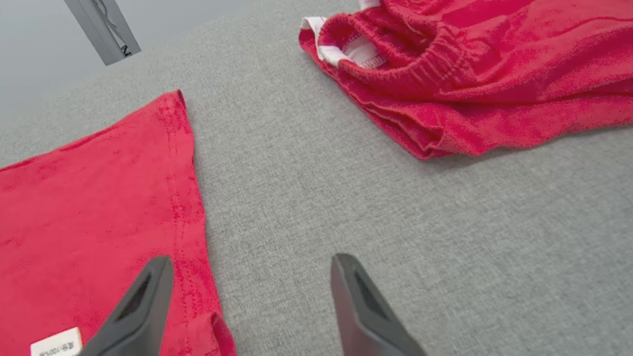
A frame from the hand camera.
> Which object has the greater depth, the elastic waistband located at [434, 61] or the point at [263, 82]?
The point at [263, 82].
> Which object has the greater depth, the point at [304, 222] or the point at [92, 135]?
The point at [92, 135].
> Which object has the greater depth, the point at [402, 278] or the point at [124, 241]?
The point at [124, 241].
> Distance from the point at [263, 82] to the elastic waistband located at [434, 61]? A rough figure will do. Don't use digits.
Twelve centimetres.
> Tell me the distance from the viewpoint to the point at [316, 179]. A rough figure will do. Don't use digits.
Twenty centimetres.
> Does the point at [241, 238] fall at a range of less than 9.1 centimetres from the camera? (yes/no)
No.
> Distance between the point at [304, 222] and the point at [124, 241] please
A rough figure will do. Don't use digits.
Nine centimetres.
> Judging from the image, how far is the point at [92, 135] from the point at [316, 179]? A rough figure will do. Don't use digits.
Seventeen centimetres.
